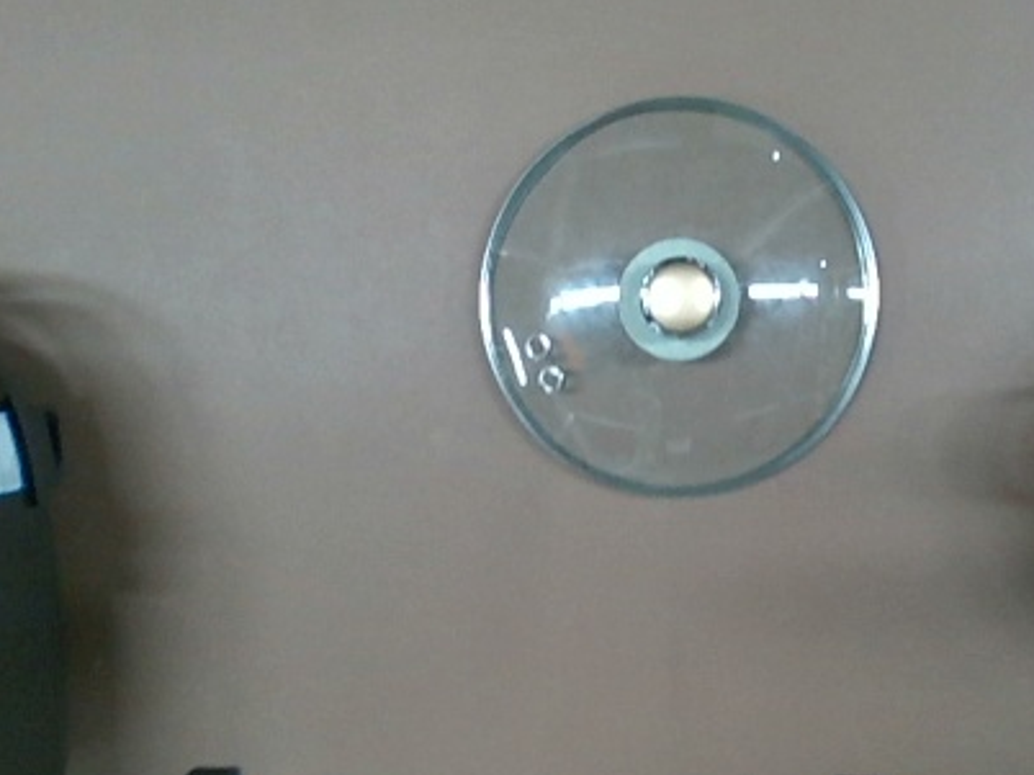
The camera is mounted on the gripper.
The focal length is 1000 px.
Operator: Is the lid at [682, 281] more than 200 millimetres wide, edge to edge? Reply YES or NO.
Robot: YES.
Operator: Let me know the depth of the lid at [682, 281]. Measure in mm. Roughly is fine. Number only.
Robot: 581
